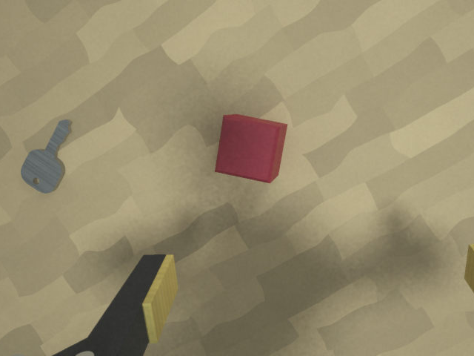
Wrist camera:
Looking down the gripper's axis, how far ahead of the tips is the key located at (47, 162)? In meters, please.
About 0.11 meters.
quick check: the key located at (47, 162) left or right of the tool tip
Going by the photo, left.
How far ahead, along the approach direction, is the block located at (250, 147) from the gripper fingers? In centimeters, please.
About 7 centimeters along the axis.
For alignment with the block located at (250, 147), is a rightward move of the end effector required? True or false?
False
